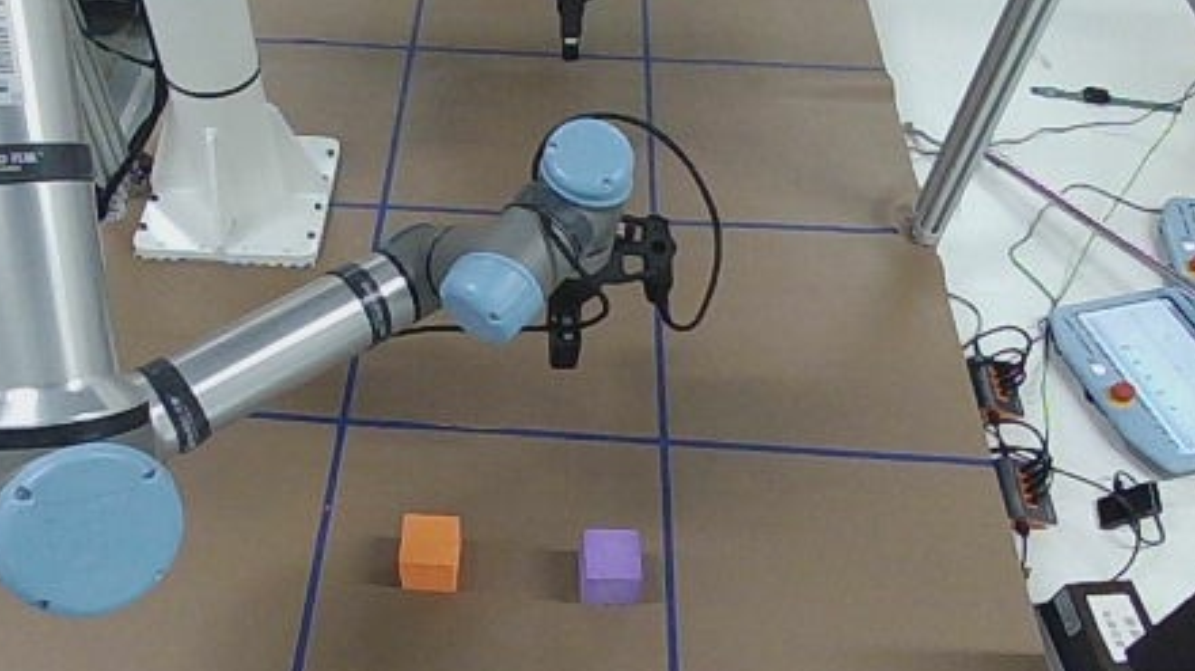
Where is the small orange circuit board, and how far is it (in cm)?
(998, 384), 137.7 cm
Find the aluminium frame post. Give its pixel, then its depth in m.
(1030, 31), 1.154 m
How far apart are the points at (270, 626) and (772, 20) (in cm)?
139.2
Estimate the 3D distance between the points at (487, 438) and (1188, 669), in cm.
75.2
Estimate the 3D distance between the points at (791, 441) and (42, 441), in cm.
90.2
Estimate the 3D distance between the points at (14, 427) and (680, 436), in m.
0.825
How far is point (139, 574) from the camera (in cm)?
64.6
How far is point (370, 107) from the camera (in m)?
1.620
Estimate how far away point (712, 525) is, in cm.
116.1
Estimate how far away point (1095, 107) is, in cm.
178.6
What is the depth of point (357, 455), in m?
1.221
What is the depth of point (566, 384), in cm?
128.3
